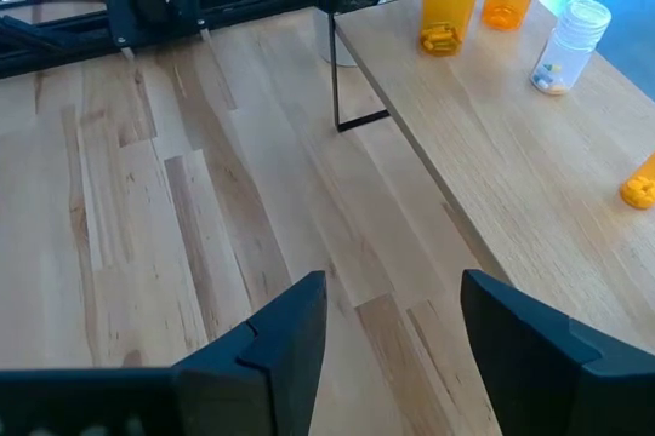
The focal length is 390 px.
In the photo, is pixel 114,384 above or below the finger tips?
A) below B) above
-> A
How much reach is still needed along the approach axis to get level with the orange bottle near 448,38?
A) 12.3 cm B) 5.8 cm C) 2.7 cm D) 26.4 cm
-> D
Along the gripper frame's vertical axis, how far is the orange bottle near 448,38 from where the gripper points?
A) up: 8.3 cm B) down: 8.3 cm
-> A
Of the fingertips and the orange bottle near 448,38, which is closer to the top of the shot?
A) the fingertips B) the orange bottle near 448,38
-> B
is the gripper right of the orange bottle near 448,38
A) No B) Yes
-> A
